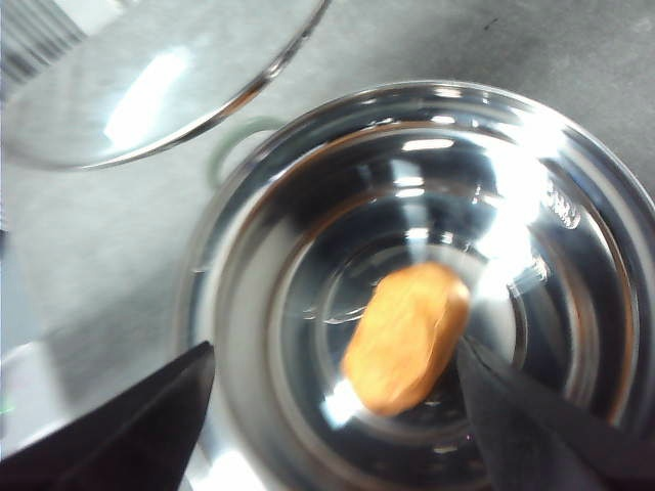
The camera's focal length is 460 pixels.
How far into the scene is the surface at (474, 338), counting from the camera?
29.7 centimeters

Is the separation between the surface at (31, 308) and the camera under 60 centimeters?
Yep

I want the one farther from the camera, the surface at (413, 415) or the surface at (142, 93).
The surface at (142, 93)

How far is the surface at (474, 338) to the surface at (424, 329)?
7.2 centimeters

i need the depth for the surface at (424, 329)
24.1 centimeters

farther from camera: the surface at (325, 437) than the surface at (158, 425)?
Yep

